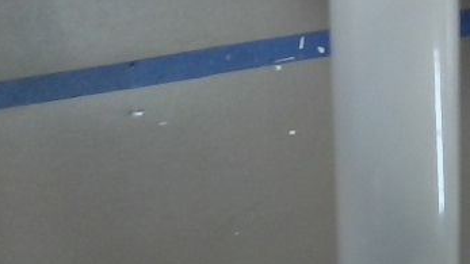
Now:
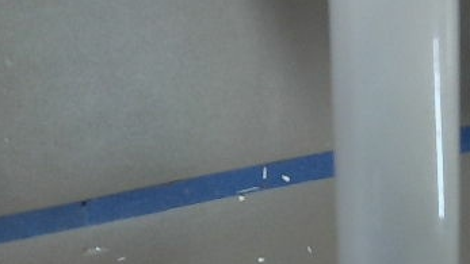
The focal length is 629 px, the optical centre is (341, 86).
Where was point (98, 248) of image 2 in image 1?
[142, 111]
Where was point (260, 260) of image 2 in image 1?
[291, 133]
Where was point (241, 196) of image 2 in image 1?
[278, 66]
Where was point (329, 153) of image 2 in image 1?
hidden
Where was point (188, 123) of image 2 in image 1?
out of view
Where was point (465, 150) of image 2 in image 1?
out of view
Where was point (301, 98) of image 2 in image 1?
out of view
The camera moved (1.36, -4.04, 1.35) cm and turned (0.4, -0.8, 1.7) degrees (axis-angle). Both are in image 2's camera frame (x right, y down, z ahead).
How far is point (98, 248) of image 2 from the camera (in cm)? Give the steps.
Match in image 1: (142, 111)
Lens distortion: small
Corrected for the turn = (142, 111) rotated by (-0.4, 0.8, -1.7) degrees = (152, 121)
Parallax in y = 121 − 248 = -127 px
Pixels from centre = 121 − 86 = 35 px
Depth = (focal length × move down − pixels from centre × move ahead) / parallax = (629 × (-4.04) − 35 × 1.35) / (-127) = (-2541.16 − 47.25) / (-127) = -2588.41 / (-127) = 20.4 cm
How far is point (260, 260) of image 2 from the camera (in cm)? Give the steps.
Match in image 1: (291, 133)
Lens distortion: small
Corrected for the turn = (291, 133) rotated by (-0.4, 0.8, -1.7) degrees = (301, 139)
Parallax in y = 139 − 260 = -121 px
Pixels from centre = 139 − 86 = 53 px
Depth = (focal length × move down − pixels from centre × move ahead) / parallax = (629 × (-4.04) − 53 × 1.35) / (-121) = (-2541.16 − 71.55) / (-121) = -2612.71 / (-121) = 21.6 cm
